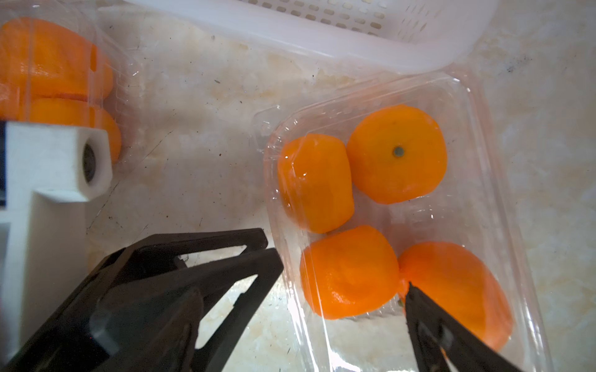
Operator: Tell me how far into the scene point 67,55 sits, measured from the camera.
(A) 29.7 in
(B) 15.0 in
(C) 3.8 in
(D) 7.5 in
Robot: D
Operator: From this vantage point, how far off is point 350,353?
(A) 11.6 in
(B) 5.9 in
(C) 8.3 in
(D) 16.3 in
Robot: C
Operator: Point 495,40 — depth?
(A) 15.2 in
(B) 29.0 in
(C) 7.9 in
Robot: C
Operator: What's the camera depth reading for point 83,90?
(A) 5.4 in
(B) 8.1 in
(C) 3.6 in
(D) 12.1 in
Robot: B
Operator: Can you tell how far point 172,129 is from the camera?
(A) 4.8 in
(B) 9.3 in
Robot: B
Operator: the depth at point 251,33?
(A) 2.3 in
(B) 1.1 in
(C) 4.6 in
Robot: C
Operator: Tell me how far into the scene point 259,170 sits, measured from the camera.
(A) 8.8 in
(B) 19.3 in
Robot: A
